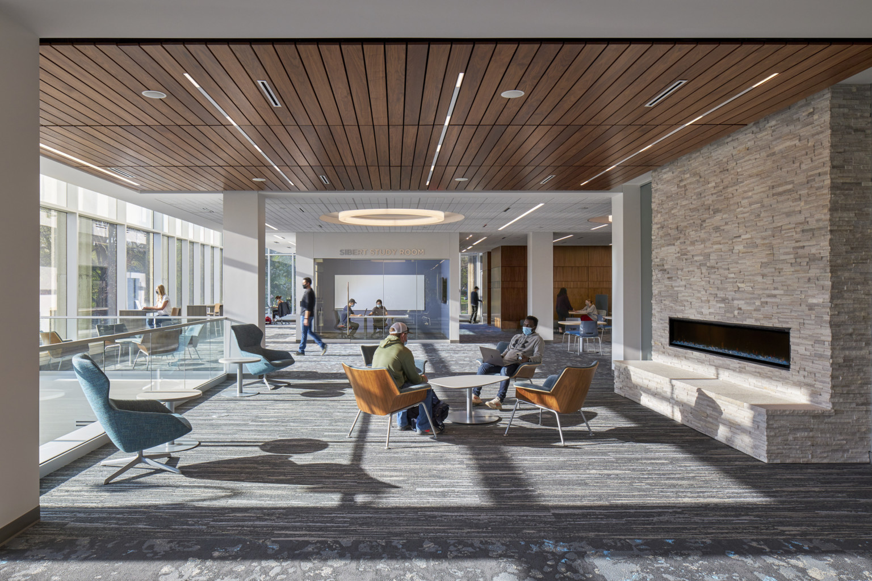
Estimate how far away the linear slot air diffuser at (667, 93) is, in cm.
485.7
